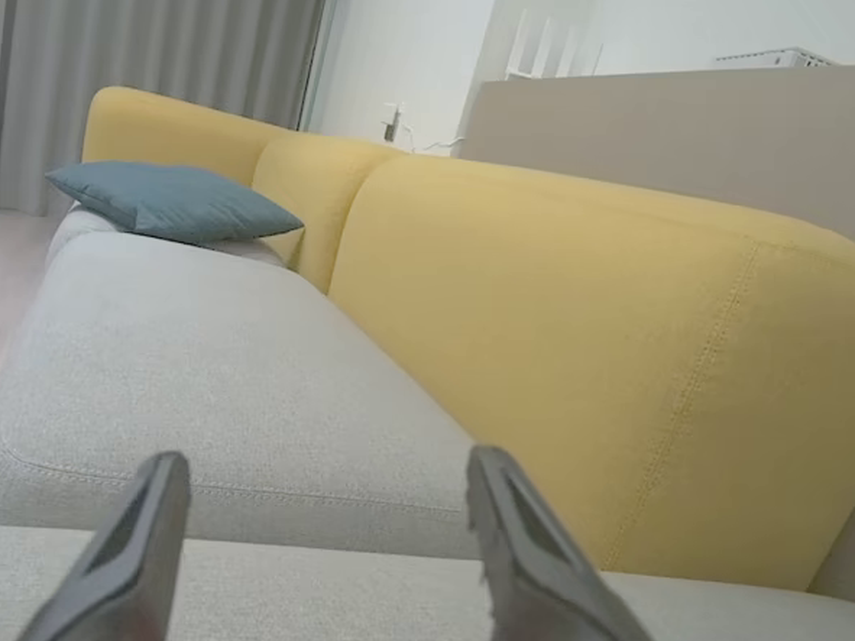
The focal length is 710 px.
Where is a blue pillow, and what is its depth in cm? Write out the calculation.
Pixel: (178, 203)
Edges: (50, 181), (301, 223)
Size in the image = √((301 − 50)² + (223 − 181)²) = 254 px
Actual size ≈ 63.5 cm
Distance = focal length × actual size ÷ size in the image = 710 × 63.5 ÷ 254 = 177.5 cm
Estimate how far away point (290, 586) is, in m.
0.424
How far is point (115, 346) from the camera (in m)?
0.789
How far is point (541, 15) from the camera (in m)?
1.742
